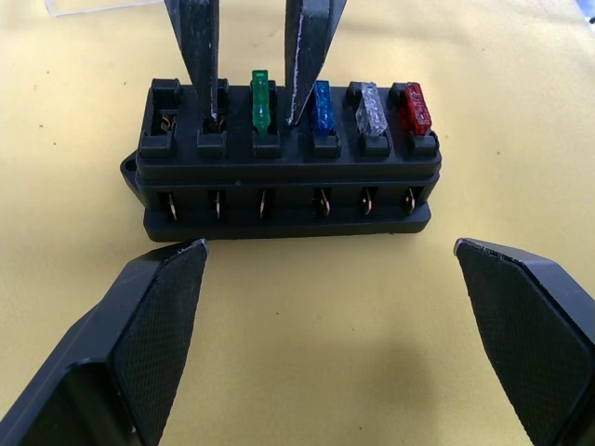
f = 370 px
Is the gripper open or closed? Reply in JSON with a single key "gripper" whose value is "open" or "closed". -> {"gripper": "open"}
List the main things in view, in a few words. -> fuse box, four blade fuses, gripper parts, tabletop
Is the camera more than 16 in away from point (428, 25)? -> No
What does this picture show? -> A robot gripper reaches over a black fuse box that holds green, blue, clear and red fuses on a pale yellow surface.
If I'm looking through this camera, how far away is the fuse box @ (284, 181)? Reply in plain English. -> Around 4.3 in.
